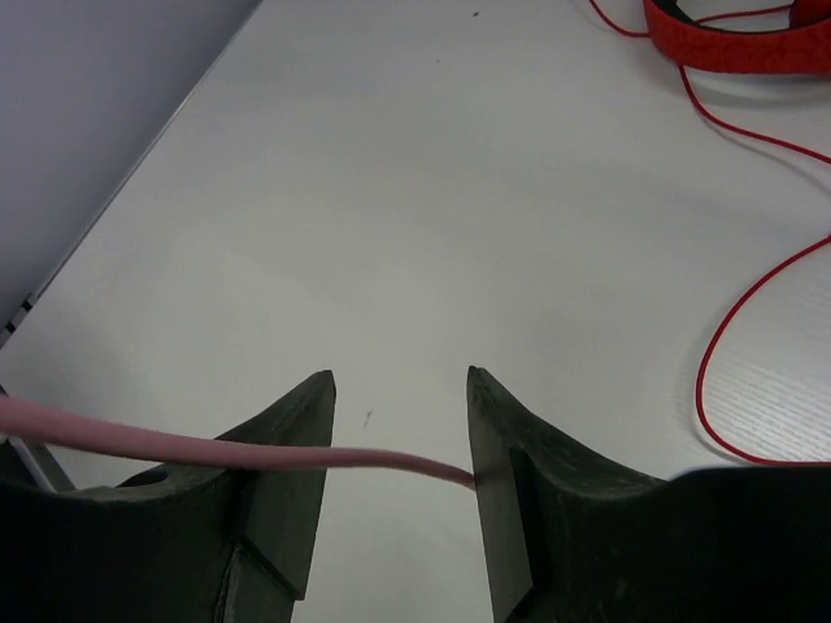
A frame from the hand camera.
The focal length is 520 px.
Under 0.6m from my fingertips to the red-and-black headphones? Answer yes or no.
yes
